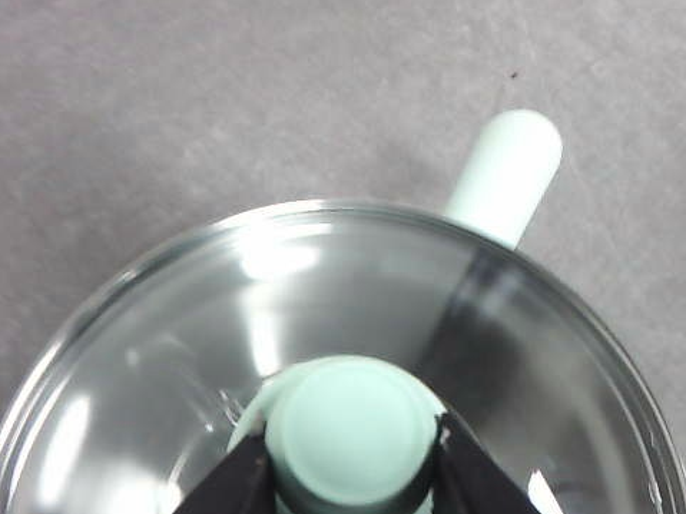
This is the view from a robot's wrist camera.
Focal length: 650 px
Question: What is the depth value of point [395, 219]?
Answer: 18.3 cm.

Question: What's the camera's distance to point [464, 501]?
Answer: 9.0 cm.

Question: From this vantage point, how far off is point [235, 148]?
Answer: 38.5 cm.

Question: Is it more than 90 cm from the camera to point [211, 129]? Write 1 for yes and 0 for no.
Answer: 0

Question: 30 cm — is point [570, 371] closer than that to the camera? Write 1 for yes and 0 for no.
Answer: 1

